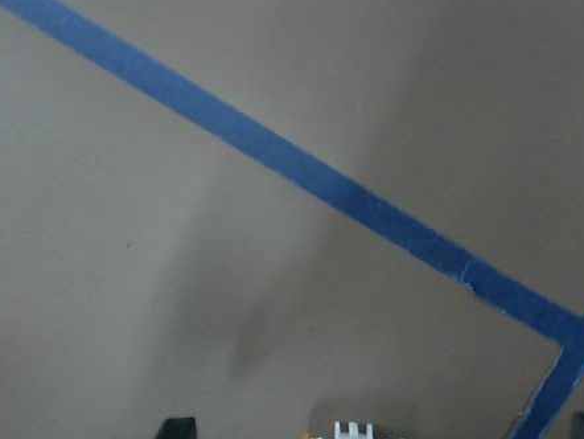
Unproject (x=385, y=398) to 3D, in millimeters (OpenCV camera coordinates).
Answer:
(28, 53, 182)

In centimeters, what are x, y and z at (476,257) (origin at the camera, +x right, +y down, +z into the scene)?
(5.3, 1.1, 17.4)

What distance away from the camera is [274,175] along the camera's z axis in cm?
17.5

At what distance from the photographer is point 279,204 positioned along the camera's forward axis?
0.176m

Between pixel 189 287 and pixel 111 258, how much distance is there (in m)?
0.024

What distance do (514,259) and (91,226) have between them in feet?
0.402

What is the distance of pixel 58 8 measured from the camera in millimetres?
173

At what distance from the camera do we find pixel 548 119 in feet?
0.550

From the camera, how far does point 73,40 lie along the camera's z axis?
0.174m

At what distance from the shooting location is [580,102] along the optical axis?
16.6cm

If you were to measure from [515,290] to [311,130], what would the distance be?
2.96 inches

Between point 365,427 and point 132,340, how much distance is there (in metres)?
0.074

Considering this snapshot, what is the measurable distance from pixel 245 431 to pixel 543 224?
0.107 m

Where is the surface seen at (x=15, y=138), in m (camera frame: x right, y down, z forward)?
(-0.078, -0.023, 0.179)

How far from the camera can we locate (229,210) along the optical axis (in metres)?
0.177

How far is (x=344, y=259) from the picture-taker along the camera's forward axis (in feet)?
0.580

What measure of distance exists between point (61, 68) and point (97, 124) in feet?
0.060

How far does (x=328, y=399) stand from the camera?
183mm
